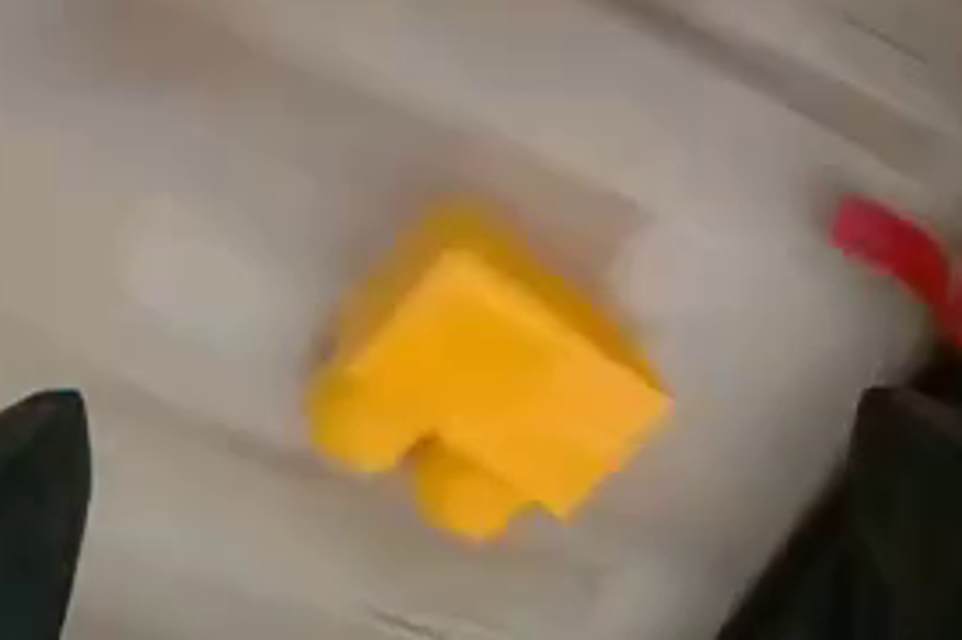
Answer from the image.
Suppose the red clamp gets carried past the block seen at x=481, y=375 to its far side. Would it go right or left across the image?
left
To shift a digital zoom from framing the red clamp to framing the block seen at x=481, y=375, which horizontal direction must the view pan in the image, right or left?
left
